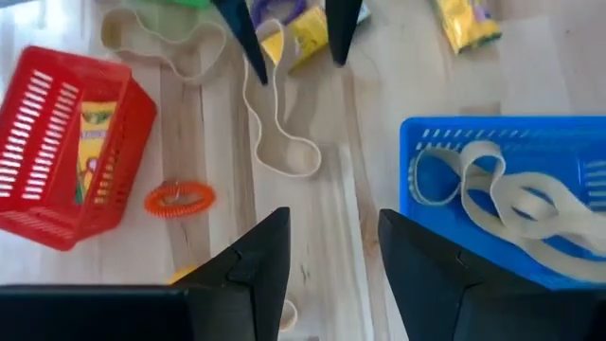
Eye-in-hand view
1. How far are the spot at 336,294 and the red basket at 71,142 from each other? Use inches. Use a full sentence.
A straight line from the spot at 336,294 to the red basket at 71,142 would be 12in long.
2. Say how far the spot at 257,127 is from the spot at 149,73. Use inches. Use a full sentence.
The vector from the spot at 257,127 to the spot at 149,73 has a length of 5in.
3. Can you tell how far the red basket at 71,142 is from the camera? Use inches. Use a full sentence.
In camera coordinates, the red basket at 71,142 has a depth of 12in.
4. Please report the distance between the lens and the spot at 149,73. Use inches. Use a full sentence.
Looking through the camera, the spot at 149,73 is about 12in away.
